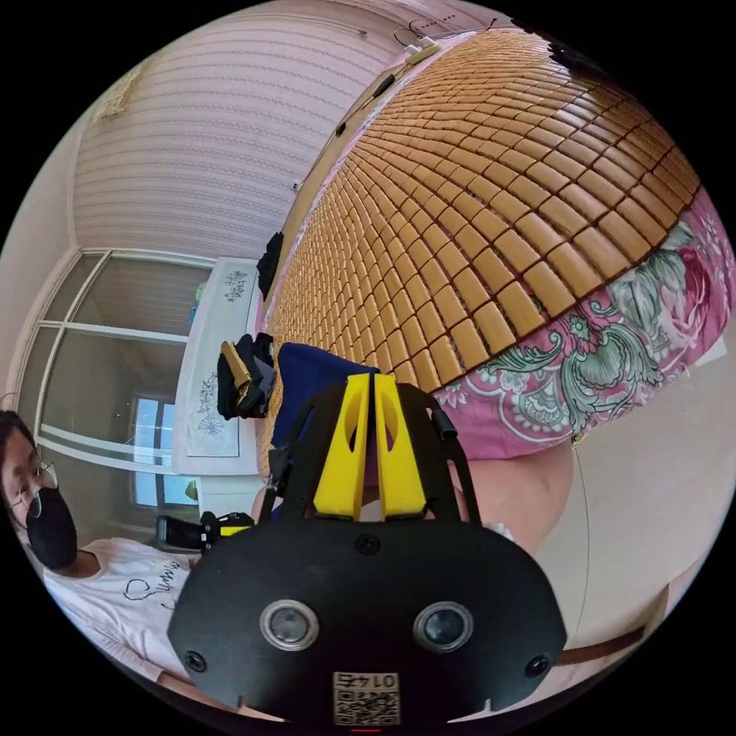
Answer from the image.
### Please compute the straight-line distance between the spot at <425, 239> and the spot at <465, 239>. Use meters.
approx 0.058 m

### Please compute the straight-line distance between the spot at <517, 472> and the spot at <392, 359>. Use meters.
approx 0.177 m

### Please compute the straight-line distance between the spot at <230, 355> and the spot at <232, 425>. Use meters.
approx 0.636 m

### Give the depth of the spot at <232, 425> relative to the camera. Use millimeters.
Approximately 1268 mm.

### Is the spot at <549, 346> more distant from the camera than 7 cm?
yes

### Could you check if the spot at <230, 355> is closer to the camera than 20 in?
no

